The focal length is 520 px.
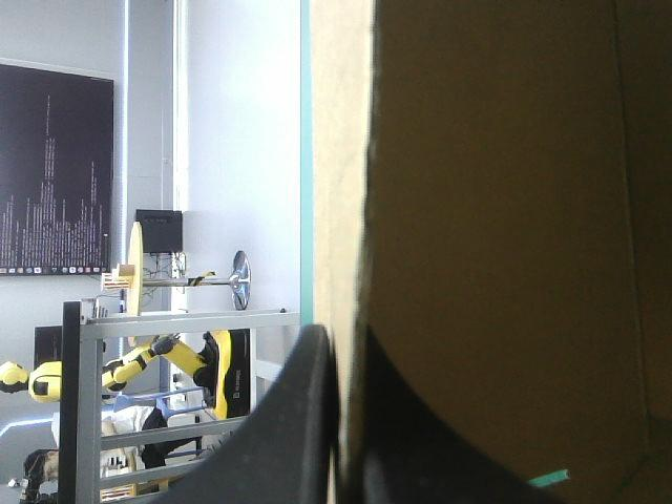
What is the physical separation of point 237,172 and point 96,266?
2.182 meters

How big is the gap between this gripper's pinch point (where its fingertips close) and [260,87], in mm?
3364

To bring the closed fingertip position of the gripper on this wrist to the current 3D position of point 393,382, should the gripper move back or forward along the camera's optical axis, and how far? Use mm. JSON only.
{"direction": "back", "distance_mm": 31}

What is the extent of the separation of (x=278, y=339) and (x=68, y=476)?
141.1 centimetres

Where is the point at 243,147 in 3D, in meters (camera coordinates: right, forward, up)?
(-0.615, 3.607, 0.549)

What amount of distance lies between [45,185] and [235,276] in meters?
2.412

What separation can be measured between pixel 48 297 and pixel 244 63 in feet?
9.687

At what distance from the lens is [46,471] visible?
2.393 metres

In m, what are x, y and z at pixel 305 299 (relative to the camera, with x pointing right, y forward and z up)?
(-0.033, 0.643, -0.091)

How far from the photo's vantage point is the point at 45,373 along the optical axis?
3.165 meters

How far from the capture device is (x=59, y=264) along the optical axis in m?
4.878

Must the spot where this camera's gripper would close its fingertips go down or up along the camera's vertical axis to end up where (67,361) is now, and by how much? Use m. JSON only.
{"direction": "down", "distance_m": 0.370}

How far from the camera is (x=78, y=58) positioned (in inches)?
193.77

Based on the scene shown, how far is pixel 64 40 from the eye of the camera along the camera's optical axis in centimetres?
487.8

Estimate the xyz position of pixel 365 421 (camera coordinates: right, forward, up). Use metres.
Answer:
(0.005, 0.078, -0.029)

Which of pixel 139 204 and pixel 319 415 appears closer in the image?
pixel 319 415

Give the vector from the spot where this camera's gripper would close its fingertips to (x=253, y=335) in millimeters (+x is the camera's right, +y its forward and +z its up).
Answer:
(-461, 2936, -611)

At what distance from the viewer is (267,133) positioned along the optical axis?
3.202 m

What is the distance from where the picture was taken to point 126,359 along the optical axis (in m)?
3.281

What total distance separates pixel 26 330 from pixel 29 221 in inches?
39.08

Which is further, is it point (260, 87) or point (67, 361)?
point (260, 87)

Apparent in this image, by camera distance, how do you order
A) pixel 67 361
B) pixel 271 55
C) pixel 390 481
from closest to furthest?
pixel 390 481 → pixel 67 361 → pixel 271 55

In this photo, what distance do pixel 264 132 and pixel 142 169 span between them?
7.654 ft

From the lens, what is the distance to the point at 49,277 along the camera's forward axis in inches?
190.99

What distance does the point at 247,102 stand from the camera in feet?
11.716

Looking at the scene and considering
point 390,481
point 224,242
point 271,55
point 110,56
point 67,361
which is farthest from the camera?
point 110,56

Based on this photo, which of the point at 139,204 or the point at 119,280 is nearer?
the point at 119,280
